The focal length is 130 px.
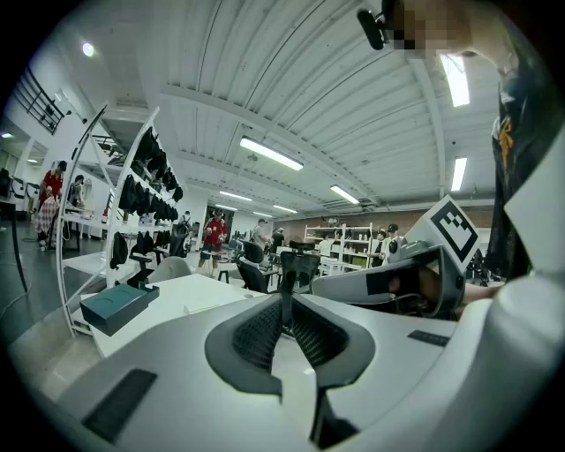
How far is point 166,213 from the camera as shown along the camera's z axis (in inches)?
61.72

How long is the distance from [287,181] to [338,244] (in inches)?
110.61

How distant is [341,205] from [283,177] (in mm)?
2322

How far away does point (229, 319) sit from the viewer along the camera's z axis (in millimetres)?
64

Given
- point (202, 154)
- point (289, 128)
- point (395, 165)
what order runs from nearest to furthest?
point (289, 128), point (395, 165), point (202, 154)

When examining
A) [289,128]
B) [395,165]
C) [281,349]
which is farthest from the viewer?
[395,165]

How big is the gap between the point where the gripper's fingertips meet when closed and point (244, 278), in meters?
1.34

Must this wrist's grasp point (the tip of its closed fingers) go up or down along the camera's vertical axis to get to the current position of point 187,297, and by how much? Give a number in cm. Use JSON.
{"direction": "down", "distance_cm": 31.2}

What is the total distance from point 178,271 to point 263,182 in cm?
336.6

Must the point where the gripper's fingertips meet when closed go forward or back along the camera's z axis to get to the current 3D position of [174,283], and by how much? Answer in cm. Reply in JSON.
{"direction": "forward", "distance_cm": 55.0}

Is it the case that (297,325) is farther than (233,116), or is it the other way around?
(233,116)

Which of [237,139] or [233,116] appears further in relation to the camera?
[237,139]

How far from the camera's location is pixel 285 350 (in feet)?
4.04

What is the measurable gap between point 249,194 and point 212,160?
2062 millimetres

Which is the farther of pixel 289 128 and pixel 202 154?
pixel 202 154

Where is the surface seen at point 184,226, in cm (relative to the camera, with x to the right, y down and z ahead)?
(-120.0, -2.4, 139.0)

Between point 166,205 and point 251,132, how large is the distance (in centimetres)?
189.1

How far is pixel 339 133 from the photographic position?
1.86 m

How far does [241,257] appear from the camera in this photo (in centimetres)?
109.8

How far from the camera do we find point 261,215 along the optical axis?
5395mm

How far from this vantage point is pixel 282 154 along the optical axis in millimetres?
2166

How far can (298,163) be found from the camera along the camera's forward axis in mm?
2353

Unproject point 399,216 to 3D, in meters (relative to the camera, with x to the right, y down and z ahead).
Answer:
(3.698, -0.378, 3.527)

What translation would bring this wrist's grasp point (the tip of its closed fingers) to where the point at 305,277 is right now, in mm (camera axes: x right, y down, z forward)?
(280, 620, 1637)

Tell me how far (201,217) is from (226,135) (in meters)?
3.44

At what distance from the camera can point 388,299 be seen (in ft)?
0.33

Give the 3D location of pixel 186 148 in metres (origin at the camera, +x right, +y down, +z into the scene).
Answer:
(-2.431, -1.982, 2.585)
